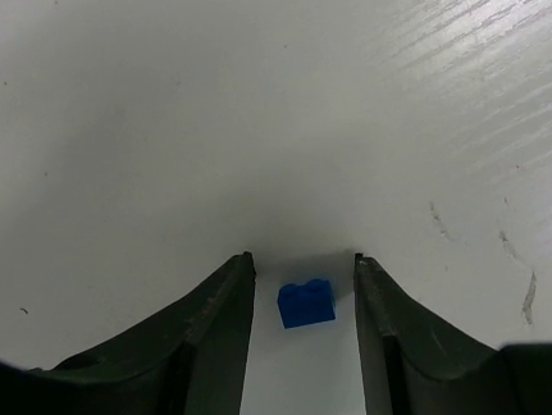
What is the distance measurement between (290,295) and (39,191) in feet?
0.259

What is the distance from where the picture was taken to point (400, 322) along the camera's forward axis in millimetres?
91

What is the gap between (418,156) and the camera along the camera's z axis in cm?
13.7

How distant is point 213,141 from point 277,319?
5.8cm

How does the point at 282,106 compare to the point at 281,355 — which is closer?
the point at 282,106

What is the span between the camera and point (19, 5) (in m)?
0.136

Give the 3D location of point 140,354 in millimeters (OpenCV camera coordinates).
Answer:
(-21, 23, 80)

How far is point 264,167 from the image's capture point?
0.467ft

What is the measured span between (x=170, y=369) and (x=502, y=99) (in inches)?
4.22

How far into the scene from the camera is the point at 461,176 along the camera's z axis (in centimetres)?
13.7

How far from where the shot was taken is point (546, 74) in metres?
0.126

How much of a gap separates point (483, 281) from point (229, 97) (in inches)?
3.60

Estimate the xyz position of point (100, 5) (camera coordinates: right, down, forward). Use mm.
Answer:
(-45, -52, 134)

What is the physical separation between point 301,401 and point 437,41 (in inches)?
4.70

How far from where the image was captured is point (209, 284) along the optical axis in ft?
0.393

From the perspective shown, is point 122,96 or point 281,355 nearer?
point 122,96

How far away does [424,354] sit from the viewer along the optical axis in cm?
7.4

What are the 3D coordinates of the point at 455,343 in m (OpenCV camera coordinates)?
(0.029, 0.022, 0.079)

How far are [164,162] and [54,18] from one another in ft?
0.151

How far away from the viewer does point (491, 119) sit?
131 mm

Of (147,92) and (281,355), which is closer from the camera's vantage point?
(147,92)
